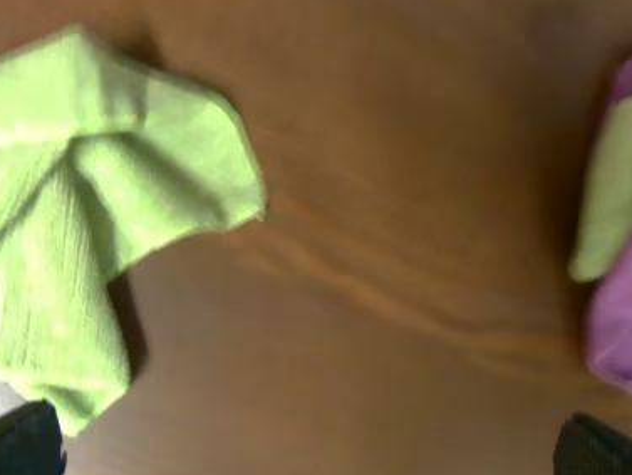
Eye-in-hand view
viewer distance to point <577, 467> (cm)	8.8
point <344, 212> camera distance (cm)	38.4
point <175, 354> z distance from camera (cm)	35.5
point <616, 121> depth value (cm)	39.1
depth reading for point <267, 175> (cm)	37.1
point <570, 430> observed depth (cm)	9.1
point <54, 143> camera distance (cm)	33.3
